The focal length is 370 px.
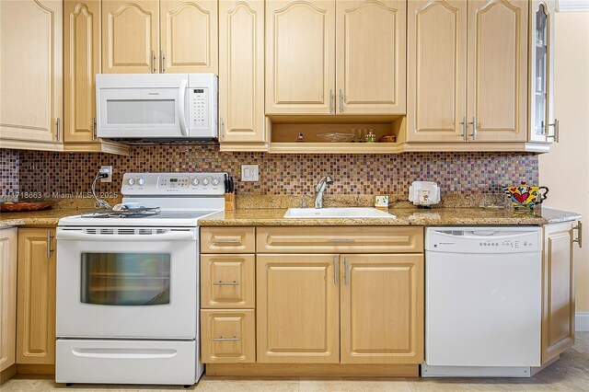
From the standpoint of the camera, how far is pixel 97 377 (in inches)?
74.0

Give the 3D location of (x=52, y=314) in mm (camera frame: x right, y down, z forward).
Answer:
(-1246, 610, 1933)

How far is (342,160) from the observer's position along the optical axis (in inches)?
99.3

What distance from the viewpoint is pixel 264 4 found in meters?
2.18

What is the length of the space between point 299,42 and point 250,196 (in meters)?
1.01

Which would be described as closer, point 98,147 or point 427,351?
point 427,351

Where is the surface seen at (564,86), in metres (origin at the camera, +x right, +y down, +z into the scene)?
(1.86, -0.75, 2.59)

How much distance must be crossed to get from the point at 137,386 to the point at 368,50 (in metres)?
2.21

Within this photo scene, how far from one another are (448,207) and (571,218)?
0.67 meters

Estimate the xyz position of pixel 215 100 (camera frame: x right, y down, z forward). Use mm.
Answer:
(-456, -552, 2172)

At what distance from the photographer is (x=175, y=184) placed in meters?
2.45

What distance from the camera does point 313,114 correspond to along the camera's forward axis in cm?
221

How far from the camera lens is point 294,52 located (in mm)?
2180

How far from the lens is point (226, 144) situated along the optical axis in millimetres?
2232

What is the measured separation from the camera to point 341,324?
1918 millimetres

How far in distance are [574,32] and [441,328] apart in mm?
2251

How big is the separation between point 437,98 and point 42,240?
228 centimetres

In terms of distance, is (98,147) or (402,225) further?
(98,147)

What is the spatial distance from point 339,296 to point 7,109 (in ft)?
6.59

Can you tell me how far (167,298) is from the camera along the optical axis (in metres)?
1.86
